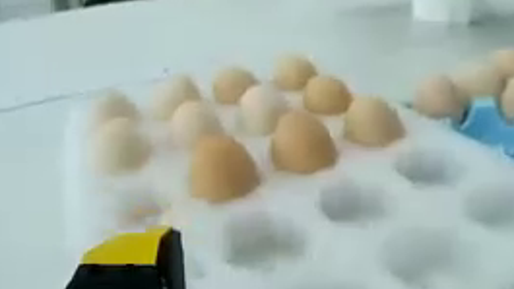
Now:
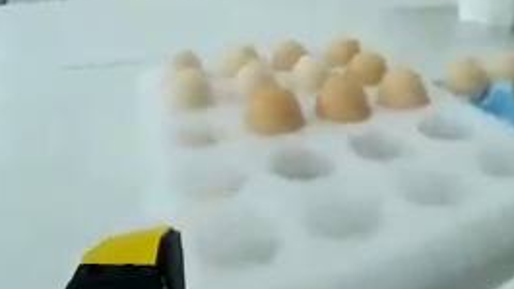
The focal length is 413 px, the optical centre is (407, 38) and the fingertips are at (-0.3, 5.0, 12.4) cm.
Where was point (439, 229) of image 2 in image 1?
out of view
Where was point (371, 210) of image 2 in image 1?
out of view
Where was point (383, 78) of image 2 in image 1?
[347, 108]
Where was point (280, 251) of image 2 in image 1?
out of view
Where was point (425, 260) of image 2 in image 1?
out of view
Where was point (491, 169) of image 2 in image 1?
[492, 219]
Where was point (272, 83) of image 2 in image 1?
[215, 128]
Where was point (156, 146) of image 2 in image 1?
[81, 224]
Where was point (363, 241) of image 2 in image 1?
out of view
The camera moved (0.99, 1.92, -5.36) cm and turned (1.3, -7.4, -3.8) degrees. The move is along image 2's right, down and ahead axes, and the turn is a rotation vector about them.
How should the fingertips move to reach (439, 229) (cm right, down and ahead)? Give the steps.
Same point in image 1: out of view, so can't triangulate
Depth ≈ 17.9 cm
Right of the camera ≈ 1.5 cm
Down from the camera ≈ 9.0 cm
Offset = (right, down, depth) - fingertips = (1.5, 9.0, 17.9) - (-0.3, 5.0, 12.4) = (1.8, 4.0, 5.5) cm
Between the fingers? no
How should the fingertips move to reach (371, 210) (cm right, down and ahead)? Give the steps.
Same point in image 1: out of view, so can't triangulate
Depth ≈ 18.7 cm
Right of the camera ≈ -1.7 cm
Down from the camera ≈ 8.3 cm
Offset = (right, down, depth) - fingertips = (-1.7, 8.3, 18.7) - (-0.3, 5.0, 12.4) = (-1.4, 3.3, 6.3) cm
Between the fingers? no
